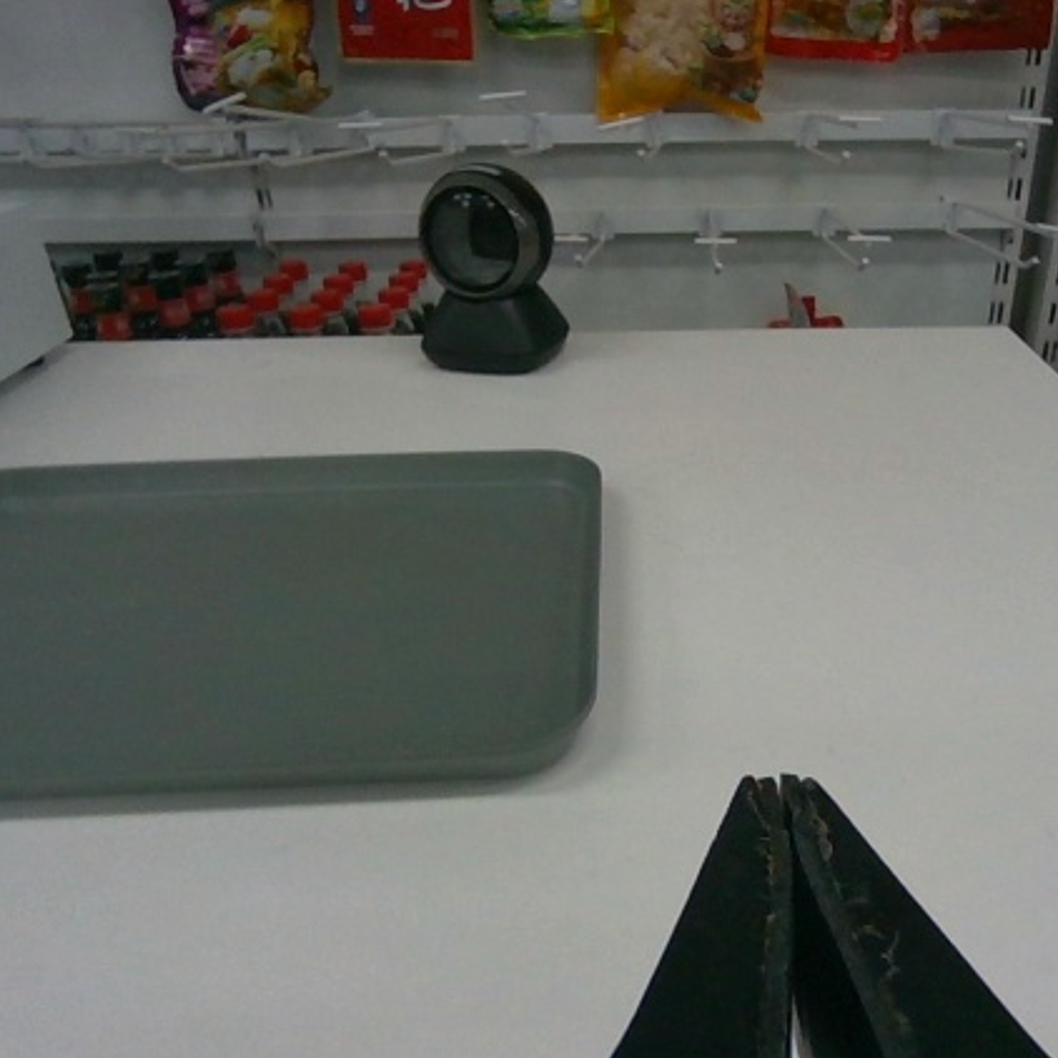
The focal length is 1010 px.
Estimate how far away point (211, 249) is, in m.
1.230
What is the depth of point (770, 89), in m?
1.139
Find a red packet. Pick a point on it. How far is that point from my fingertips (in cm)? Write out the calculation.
Where the fingertips would meet: pixel (770, 809), depth ≈ 10.1 cm
Red packet: pixel (399, 11), depth ≈ 107.4 cm
Ahead = object depth - fingertip depth = 107.4 - 10.1 = 97.3 cm
Right of the fingertips ≈ -31.1 cm
Down from the fingertips ≈ -63.8 cm
Straight-line distance = sqrt(ahead^2 + right^2 + down^2) = sqrt(97.3^2 + (-31.1)^2 + (-63.8)^2) = 120.4 cm
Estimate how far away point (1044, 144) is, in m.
1.224
